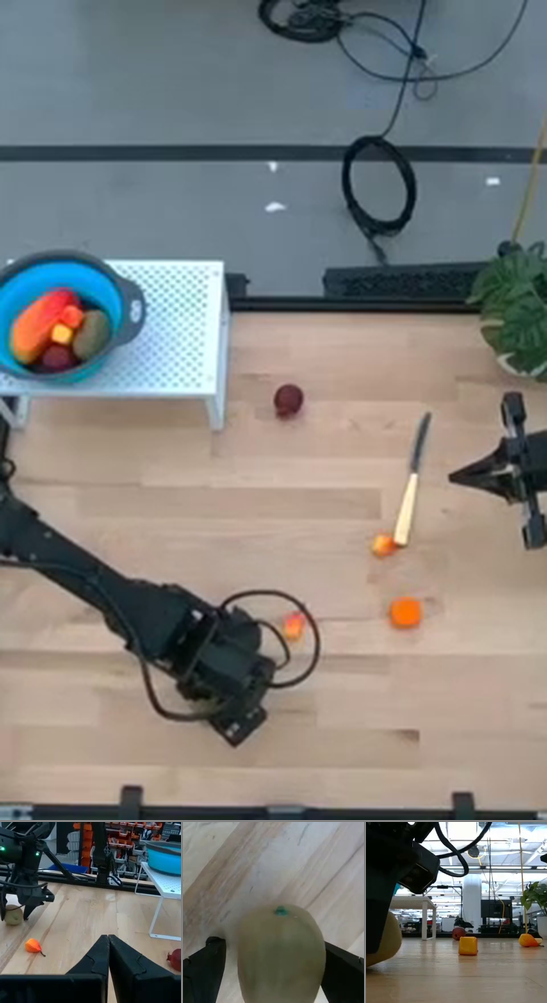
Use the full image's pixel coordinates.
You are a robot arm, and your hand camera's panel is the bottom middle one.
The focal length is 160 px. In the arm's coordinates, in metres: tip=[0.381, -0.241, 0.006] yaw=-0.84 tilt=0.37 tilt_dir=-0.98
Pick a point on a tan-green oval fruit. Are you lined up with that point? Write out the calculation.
Tan-green oval fruit: at (282, 955)
Spot straight below the gripper: (265, 942)
Error right in the image ≈ -0.008 m (as if seen from straight overhead; perspective puts the point's pixel right of the landing spot)
Error up in the image ≈ 0.014 m (as if seen from straight overhead; perspective puts the point's pixel below the landing spot)
Image right, in the arm's axes = (cos(yaw), sin(yaw)) = (cos(-0.84), sin(-0.84)) = (0.667, -0.745)
Image up, in the arm's axes = (-sin(yaw), cos(yaw)) = (0.745, 0.667)
Move = error right × image right + error up × image up = -0.008 × (0.667, -0.745) + 0.014 × (0.745, 0.667) = (0.005, 0.015) m
New position = tip + move = (0.381, -0.241) + (0.005, 0.015) = (0.386, -0.226) m
Length of the move = √(0.005² + 0.015²) = 0.016 m
Lined up (within 0.02 m)? 0.016 < 0.02, so yes
